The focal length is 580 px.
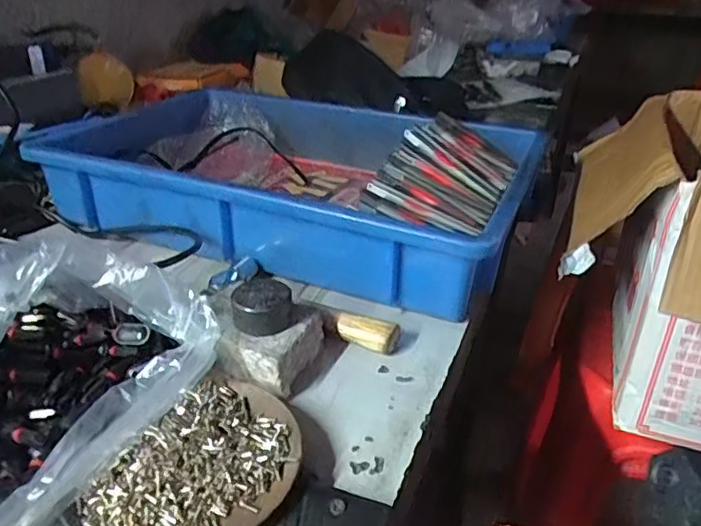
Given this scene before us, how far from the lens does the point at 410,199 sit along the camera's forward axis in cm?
48.7

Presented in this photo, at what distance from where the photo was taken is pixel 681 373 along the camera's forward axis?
0.474m

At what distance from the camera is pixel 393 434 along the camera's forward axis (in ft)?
1.087

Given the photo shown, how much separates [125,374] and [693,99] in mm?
629

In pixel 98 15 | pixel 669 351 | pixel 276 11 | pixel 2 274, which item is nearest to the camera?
pixel 2 274

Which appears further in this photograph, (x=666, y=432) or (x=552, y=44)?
(x=552, y=44)

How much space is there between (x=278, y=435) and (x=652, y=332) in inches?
12.93

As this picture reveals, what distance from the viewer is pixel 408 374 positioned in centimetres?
37.7

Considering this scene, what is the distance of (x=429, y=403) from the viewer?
1.161 feet

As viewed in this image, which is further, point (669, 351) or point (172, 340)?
point (669, 351)

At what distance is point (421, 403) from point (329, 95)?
0.546m

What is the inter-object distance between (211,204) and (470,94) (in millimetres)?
701

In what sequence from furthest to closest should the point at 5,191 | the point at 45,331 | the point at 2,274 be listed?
the point at 5,191, the point at 45,331, the point at 2,274

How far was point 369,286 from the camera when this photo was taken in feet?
1.458

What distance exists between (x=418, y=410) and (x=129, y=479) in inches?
6.44

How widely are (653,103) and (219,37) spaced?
0.765 m

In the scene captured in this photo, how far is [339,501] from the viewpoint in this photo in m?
0.274

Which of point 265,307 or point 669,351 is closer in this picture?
point 265,307

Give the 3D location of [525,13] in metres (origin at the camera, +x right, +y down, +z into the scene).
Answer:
(0.446, -0.635, 1.472)

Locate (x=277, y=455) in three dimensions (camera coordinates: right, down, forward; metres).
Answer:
(-0.037, 0.099, 0.296)

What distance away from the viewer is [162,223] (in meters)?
0.496

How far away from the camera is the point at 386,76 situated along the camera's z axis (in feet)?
2.613

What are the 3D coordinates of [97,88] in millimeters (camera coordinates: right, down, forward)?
(-319, -220, 731)
